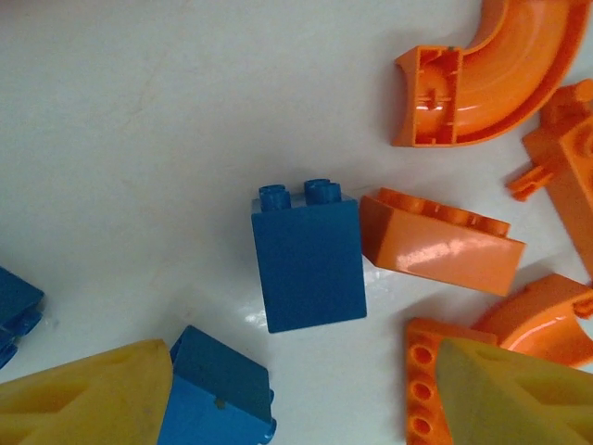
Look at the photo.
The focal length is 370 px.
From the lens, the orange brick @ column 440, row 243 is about 113 millimeters away.
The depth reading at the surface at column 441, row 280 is 116 millimeters.
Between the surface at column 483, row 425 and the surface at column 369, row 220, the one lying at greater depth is the surface at column 369, row 220.
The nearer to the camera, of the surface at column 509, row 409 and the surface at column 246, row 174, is the surface at column 509, row 409.
